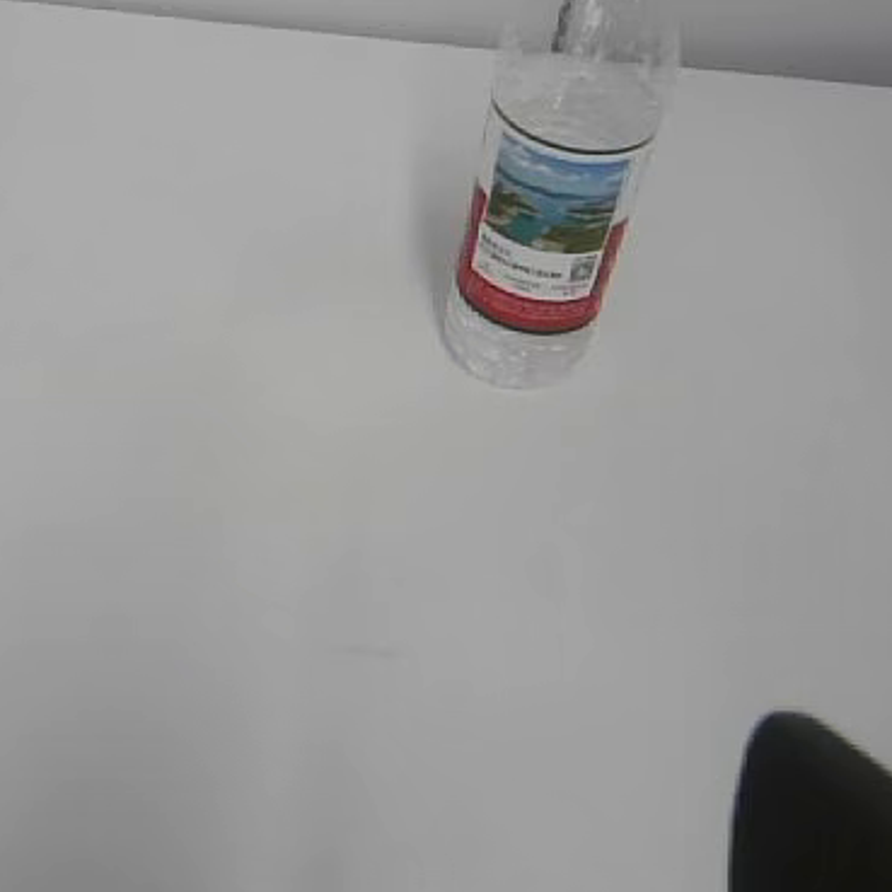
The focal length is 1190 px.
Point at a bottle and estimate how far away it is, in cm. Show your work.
Location: (588, 51)
Endpoints: (490, 116), (644, 165)
Size in the image = √((644 - 490)² + (165 - 116)²) = 162 px
Real size ≈ 5.8 cm
Depth = focal length × real size / size in the image = 1190 × 5.8 / 162 = 42.6 cm
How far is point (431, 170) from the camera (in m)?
0.62
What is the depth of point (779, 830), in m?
0.11
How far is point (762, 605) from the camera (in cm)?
44.0
